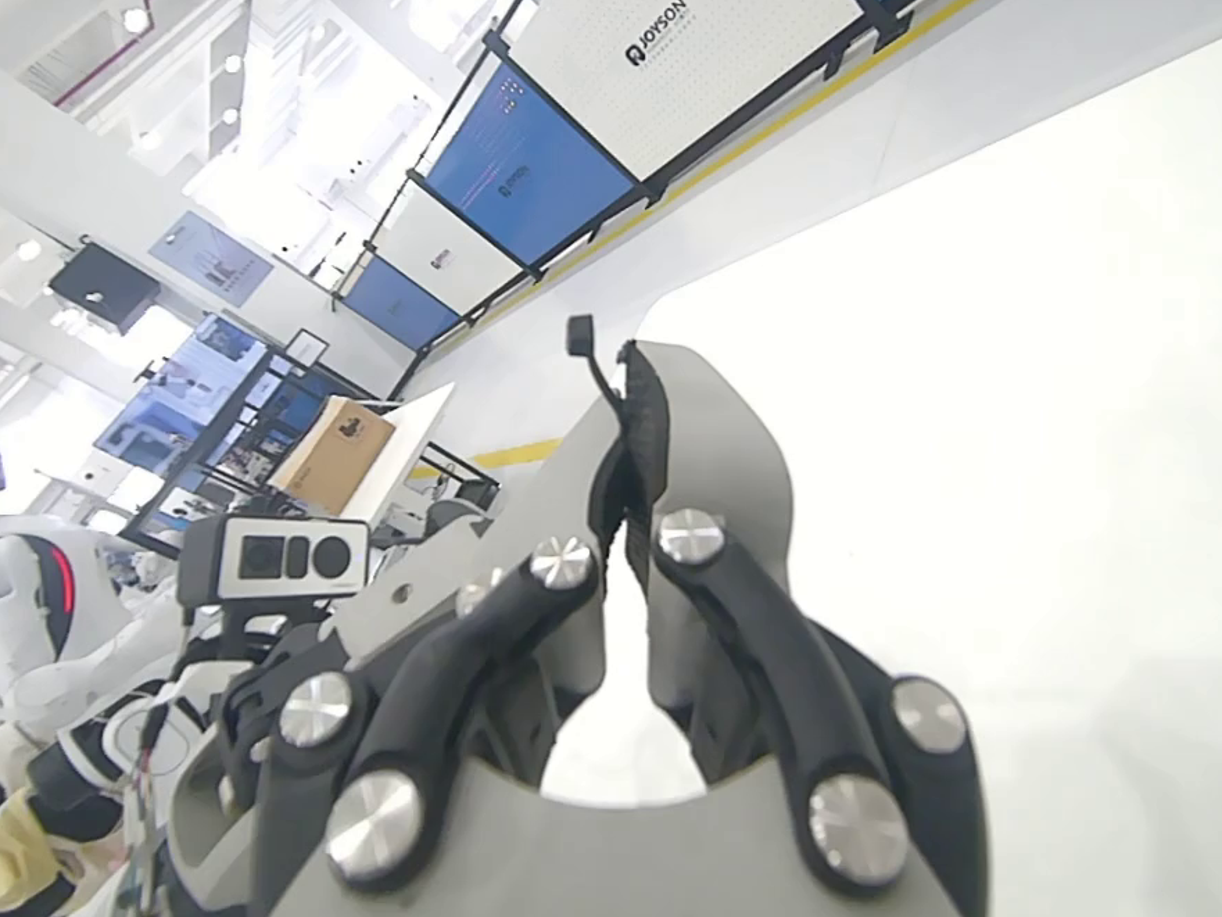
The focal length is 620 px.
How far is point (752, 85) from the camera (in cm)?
260.9
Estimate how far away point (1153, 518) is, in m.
0.23
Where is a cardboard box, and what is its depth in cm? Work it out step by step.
Location: (325, 469)
Edge pixels: (301, 501), (364, 408)
Size in the image = √((364 - 301)² + (501 - 408)²) = 112 px
Real size ≈ 29.7 cm
Distance from the camera = focal length · real size / size in the image = 620 · 29.7 / 112 = 164.4 cm
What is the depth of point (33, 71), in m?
3.78
